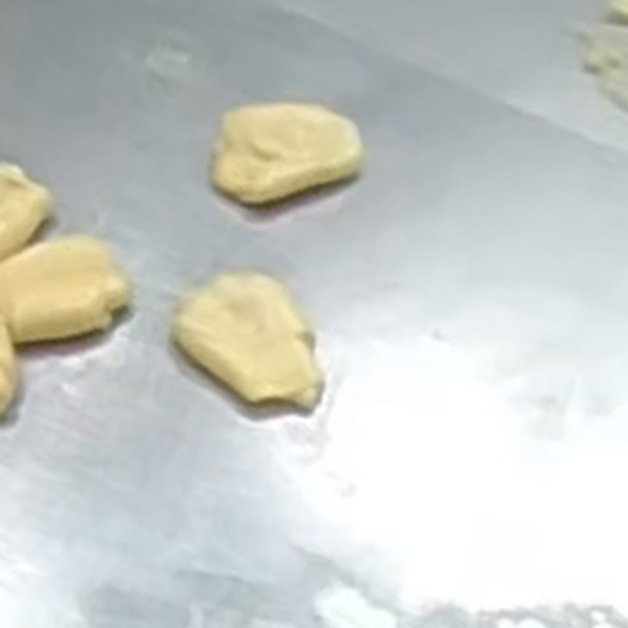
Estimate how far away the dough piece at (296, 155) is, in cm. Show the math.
Endpoints: (211, 155), (363, 155)
True span ≈ 5.5 cm
Span in pixels = 363 − 211 = 152 px
Focal length ≈ 1630 px
Distance = focal length × true span / span in pixels = 1630 × 5.5 / 152 = 59.0 cm
